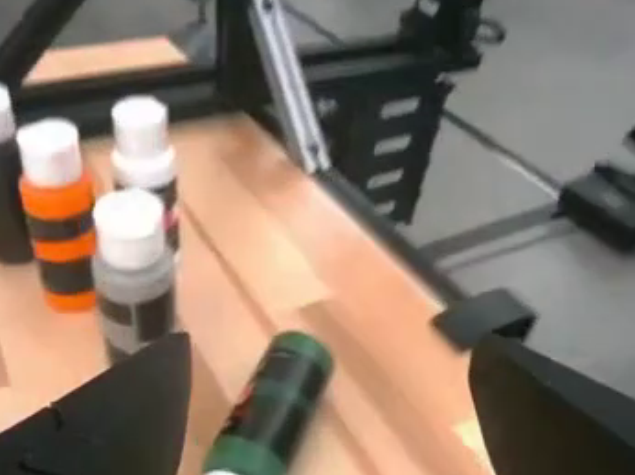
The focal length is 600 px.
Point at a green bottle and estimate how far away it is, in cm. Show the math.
Position in the image: (256, 448)
Opposite edges: (222, 427), (289, 461)
Apparent size = √((289 - 222)² + (461 - 427)²) = 75 px
Actual size ≈ 3.0 cm
Distance = focal length · actual size / apparent size = 600 · 3.0 / 75 = 24.0 cm
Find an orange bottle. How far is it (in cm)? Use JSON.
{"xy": [55, 182], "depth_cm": 27.5}
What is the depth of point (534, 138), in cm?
234.0
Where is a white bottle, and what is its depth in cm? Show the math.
Position in the image: (142, 154)
Opposite edges: (114, 182), (177, 173)
Apparent size = √((177 - 114)² + (182 - 173)²) = 64 px
Actual size ≈ 3.3 cm
Distance = focal length · actual size / apparent size = 600 · 3.3 / 64 = 30.9 cm
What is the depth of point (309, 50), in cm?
57.4
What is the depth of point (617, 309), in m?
1.62
